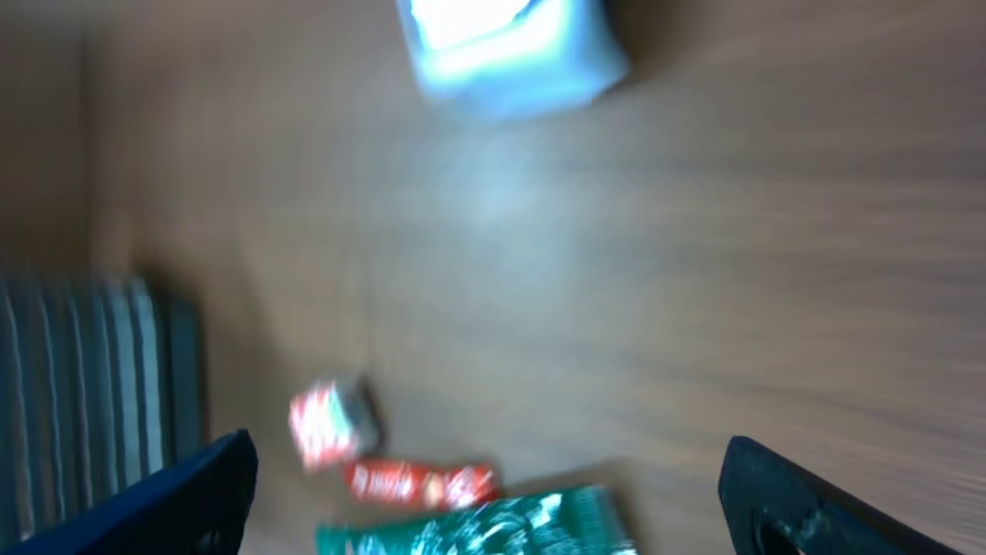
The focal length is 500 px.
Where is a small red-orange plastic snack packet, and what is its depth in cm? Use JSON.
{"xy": [395, 483], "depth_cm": 39.8}
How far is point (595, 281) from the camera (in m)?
0.294
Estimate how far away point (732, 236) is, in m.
0.250
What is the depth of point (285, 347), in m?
0.483
